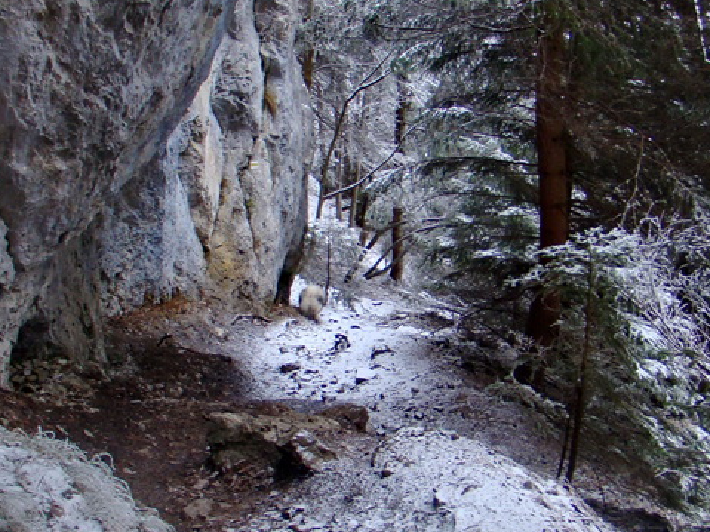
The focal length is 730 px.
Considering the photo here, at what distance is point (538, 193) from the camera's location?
825 centimetres

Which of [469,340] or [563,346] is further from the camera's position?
[469,340]

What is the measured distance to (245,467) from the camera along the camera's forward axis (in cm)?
584

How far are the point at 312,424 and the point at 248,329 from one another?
5.81 meters

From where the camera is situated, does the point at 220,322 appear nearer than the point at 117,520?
No

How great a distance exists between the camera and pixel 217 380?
8994 millimetres

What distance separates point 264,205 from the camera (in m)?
14.6

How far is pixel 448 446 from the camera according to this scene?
589 cm

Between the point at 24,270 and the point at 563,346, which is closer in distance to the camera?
the point at 563,346

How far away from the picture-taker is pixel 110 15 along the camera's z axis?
674 cm

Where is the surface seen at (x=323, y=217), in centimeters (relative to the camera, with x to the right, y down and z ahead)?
(-79, -124, 1903)

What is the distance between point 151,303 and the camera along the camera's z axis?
10912mm

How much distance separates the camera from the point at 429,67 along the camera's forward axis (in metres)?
8.91

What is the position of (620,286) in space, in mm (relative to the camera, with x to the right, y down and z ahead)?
(1779, 143, 4852)

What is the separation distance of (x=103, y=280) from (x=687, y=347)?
26.3 feet

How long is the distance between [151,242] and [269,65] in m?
5.72

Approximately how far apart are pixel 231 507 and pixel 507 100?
19.0ft

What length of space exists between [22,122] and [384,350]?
6492mm

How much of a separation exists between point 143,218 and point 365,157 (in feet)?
44.1

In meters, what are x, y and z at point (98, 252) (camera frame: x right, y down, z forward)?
(-3.16, -0.15, 9.13)

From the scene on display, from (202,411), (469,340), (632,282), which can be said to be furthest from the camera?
(469,340)

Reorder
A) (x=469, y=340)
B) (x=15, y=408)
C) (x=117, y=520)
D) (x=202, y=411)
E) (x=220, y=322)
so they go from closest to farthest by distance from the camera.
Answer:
(x=117, y=520), (x=15, y=408), (x=202, y=411), (x=469, y=340), (x=220, y=322)

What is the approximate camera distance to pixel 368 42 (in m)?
9.43
